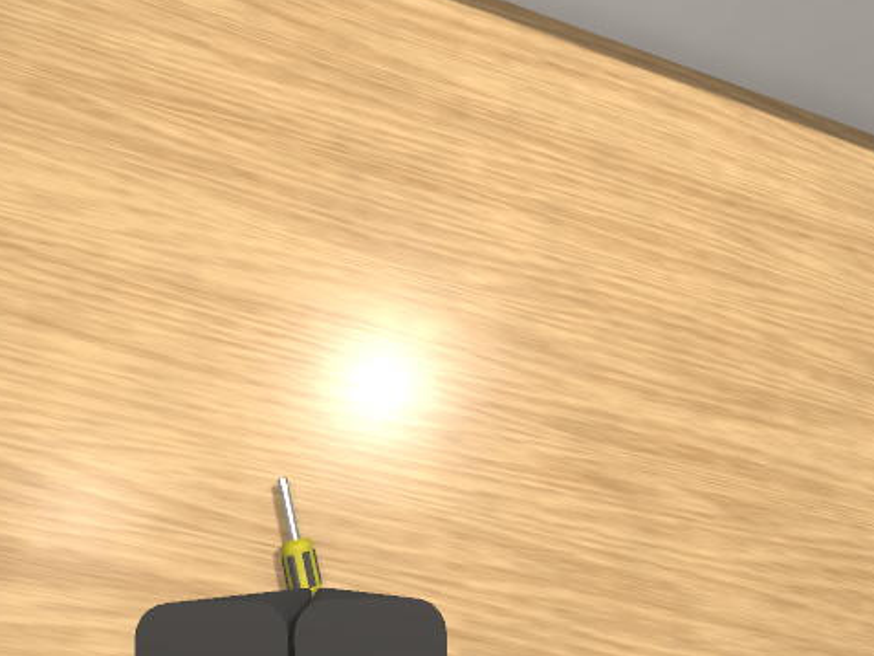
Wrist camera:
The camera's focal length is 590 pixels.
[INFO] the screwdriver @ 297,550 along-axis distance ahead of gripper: 29.2 cm.
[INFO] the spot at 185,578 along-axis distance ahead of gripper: 29.4 cm.
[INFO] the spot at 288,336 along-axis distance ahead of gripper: 36.1 cm.
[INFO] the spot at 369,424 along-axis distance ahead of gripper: 35.4 cm.
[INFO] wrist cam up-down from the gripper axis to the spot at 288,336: 10.2 cm up.
